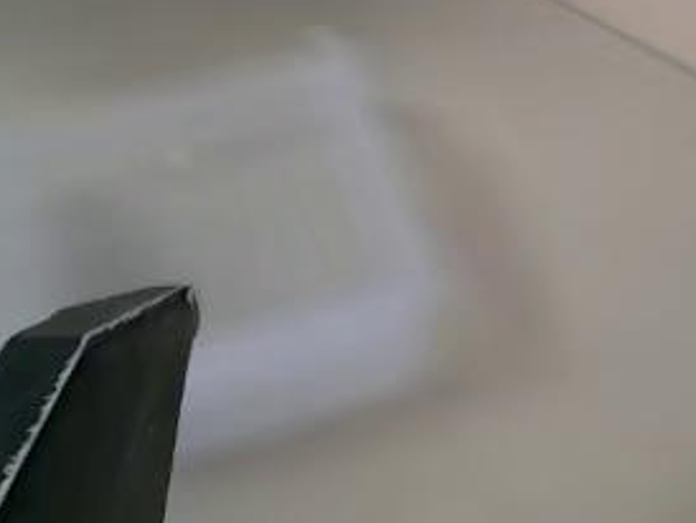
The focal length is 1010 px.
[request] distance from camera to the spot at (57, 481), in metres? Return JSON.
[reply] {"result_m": 0.070}
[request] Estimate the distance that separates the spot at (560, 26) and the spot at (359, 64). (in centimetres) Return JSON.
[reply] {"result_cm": 6.3}
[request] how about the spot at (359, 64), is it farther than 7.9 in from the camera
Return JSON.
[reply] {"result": true}
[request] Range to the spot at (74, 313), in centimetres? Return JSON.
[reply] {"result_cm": 9.1}
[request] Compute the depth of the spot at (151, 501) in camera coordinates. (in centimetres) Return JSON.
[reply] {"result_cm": 9.0}
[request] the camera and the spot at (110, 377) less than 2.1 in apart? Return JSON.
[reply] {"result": false}
